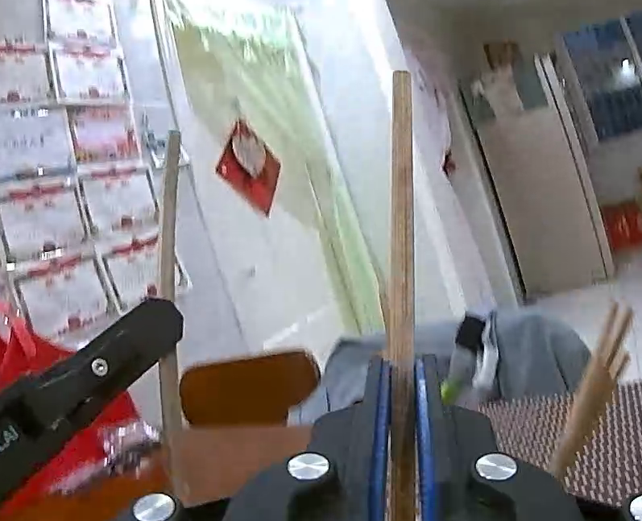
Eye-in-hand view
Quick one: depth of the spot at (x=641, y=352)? 192.9 centimetres
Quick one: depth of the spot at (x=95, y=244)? 125.6 centimetres
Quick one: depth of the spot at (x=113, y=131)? 137.4 centimetres
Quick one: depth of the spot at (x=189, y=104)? 168.3 centimetres
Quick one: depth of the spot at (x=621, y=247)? 376.1 centimetres
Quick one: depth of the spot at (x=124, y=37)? 146.7 centimetres
